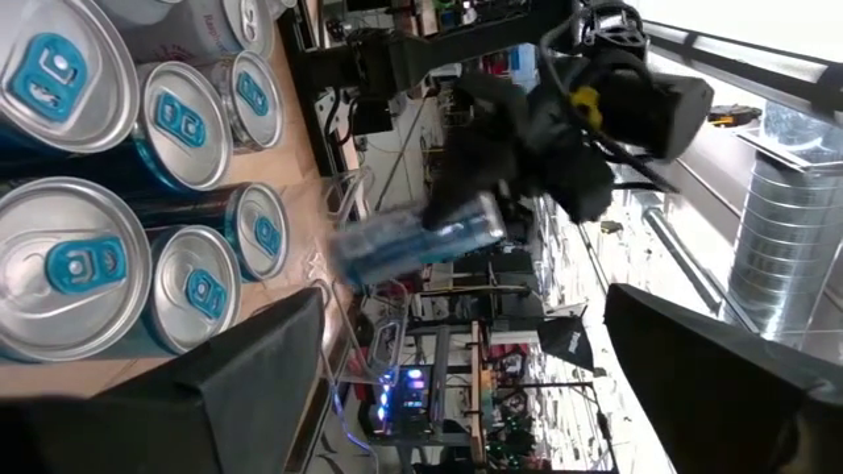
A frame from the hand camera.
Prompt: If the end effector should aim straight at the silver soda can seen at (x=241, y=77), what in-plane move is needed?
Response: left: 10.1 centimetres; up: 5.5 centimetres

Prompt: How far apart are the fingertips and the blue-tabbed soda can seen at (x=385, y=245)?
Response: 20.5 centimetres

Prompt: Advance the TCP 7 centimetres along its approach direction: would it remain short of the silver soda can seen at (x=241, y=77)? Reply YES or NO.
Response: YES

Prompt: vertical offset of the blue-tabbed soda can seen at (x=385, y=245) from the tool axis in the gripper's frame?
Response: down: 5.9 centimetres

